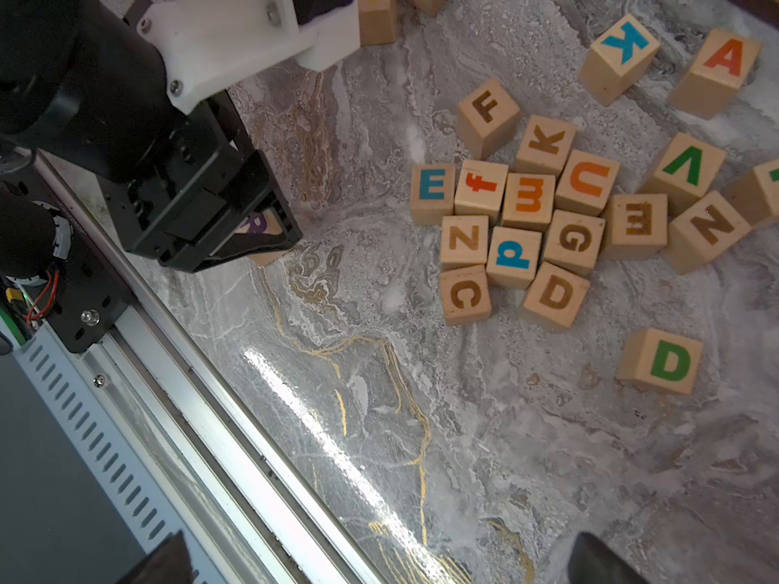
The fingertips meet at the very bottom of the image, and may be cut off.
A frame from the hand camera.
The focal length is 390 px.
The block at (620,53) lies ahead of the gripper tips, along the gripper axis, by 23 centimetres.
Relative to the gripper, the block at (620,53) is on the right.
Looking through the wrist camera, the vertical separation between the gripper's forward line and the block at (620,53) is 13 centimetres up.
